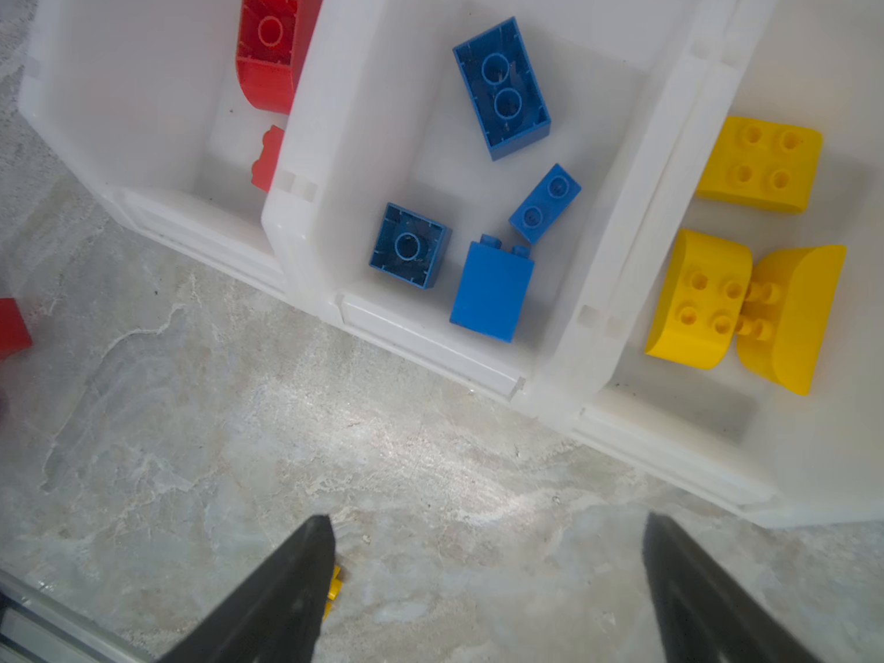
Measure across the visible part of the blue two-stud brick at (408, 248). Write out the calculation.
Real size ≈ 3.3 cm
Opposite edges: (397, 277), (422, 215)
Size in pixels = √((422 - 397)² + (277 - 215)²) = 67 px
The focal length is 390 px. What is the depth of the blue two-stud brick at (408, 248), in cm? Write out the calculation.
Distance from the camera = focal length × real size / size in pixels = 390 × 3.3 / 67 = 19.2 cm
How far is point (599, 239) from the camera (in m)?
0.139
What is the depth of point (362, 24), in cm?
13.7
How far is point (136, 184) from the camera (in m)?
0.198
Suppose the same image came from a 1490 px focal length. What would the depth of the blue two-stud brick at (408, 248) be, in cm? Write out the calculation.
Distance from the camera = focal length × real size / size in pixels = 1490 × 3.3 / 67 = 73.4 cm
